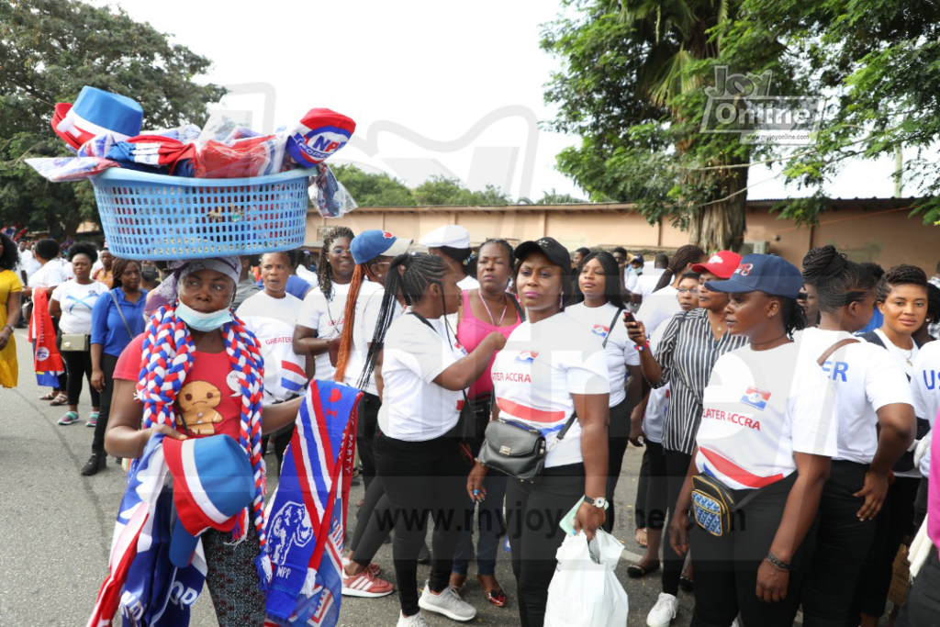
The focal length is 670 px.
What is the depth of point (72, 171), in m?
2.033
